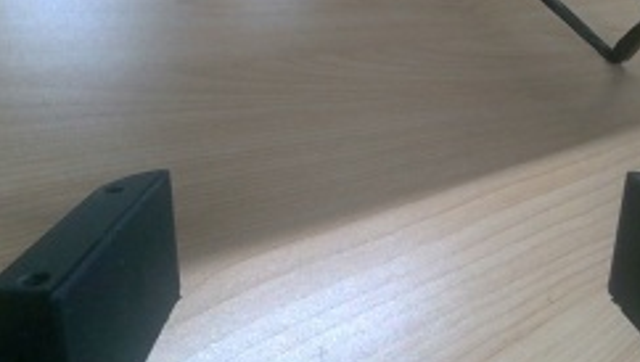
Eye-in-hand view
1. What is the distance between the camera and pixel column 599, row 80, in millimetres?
The depth is 390 mm.
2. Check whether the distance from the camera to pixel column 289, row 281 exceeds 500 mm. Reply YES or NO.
NO
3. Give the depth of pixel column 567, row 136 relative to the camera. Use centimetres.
Roughly 32.7 cm.
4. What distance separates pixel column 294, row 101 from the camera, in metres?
Somewhere near 0.273 m.
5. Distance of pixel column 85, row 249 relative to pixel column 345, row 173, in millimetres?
Just about 184 mm.
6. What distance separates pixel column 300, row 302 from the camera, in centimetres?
Its depth is about 20.0 cm.
